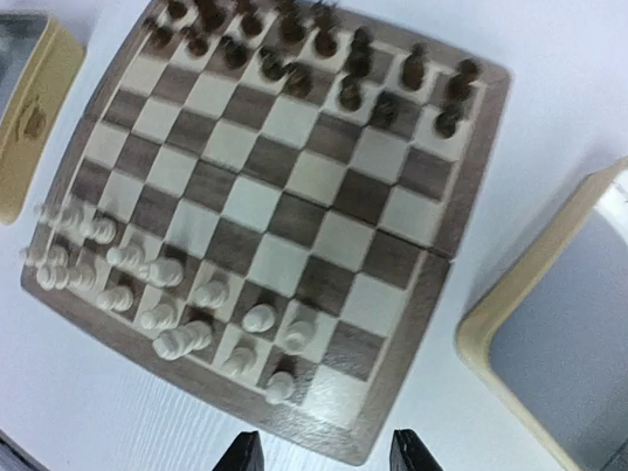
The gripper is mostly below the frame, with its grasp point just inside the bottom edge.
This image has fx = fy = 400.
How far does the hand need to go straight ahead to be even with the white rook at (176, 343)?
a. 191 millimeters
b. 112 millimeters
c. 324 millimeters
b. 112 millimeters
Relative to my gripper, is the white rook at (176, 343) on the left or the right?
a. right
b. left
b. left
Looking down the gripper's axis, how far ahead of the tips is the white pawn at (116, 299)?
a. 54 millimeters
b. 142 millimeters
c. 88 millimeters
b. 142 millimeters
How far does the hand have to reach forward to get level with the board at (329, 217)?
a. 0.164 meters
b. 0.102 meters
a. 0.164 meters
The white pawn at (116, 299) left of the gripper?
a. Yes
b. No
a. Yes
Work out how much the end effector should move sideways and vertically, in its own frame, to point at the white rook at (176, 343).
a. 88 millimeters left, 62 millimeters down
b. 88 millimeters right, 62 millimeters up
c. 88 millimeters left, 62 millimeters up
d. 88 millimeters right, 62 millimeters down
a. 88 millimeters left, 62 millimeters down
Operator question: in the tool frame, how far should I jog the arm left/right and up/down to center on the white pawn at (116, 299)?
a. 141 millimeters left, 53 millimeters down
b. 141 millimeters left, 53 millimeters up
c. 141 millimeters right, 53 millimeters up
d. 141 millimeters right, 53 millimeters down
a. 141 millimeters left, 53 millimeters down
